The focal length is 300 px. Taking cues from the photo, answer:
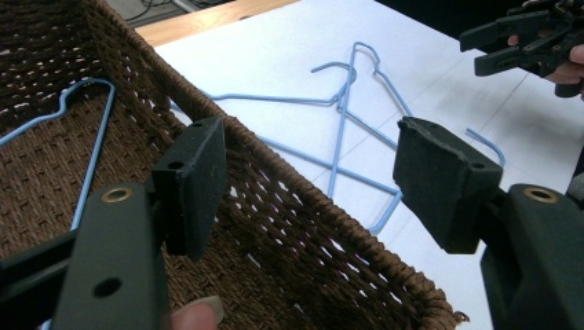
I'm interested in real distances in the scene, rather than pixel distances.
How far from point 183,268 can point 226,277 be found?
0.033 meters

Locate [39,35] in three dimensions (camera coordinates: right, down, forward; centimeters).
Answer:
(-23.3, -12.0, 27.3)

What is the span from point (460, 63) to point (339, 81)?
0.231 m

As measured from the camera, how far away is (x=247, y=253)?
0.788 feet

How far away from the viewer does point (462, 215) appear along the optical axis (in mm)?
82

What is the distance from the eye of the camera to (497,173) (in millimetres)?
76

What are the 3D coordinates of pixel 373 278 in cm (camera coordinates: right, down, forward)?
(3.8, 5.3, 13.9)

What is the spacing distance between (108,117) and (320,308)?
0.278m

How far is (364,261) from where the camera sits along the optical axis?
0.141 m

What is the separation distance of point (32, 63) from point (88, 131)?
0.258 ft

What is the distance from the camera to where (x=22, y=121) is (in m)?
0.294

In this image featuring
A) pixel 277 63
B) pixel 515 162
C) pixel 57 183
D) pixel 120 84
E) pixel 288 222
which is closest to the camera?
pixel 288 222

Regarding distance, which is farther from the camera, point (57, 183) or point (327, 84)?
point (327, 84)

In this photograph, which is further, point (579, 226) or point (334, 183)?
point (334, 183)

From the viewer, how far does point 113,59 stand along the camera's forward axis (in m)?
0.278

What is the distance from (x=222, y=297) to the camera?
215mm

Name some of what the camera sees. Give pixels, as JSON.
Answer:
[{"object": "crossed hangers", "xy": [345, 103]}]

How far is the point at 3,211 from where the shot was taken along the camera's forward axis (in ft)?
0.771
